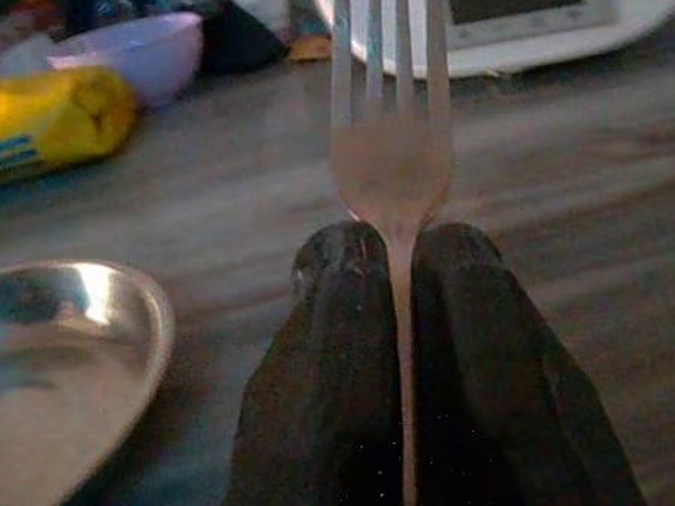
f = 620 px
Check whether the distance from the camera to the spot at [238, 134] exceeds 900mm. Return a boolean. False
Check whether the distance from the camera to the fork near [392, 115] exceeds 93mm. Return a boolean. True
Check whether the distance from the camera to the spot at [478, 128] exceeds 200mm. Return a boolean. True
